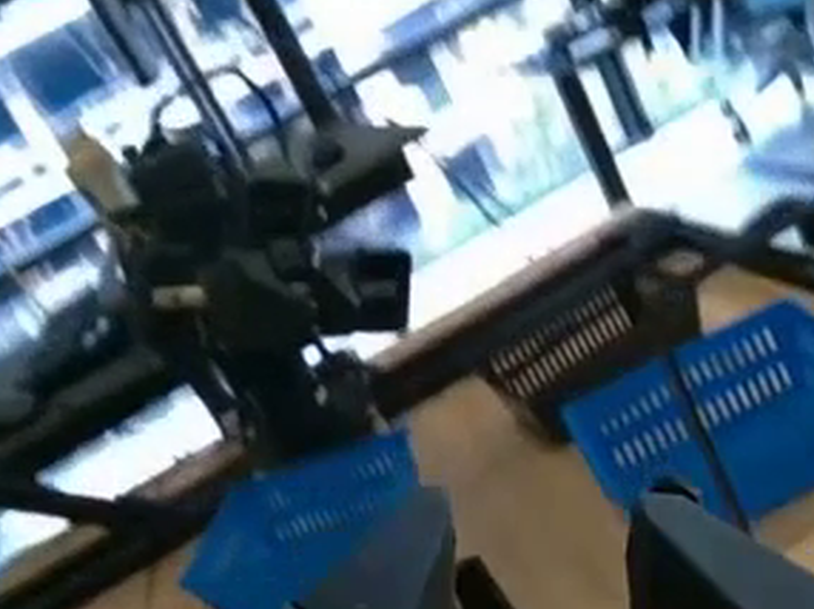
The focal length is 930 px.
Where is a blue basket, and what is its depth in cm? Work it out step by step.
Pixel: (300, 513)
Edges: (205, 599), (388, 432)
Apparent size = √((388 − 205)² + (599 − 432)²) = 248 px
Real size ≈ 16.3 cm
Distance = focal length × real size ÷ apparent size = 930 × 16.3 ÷ 248 = 61.1 cm
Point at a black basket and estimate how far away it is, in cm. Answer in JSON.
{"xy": [621, 320], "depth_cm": 72.7}
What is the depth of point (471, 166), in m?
3.576
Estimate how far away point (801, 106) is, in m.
3.733
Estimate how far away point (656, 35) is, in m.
2.710
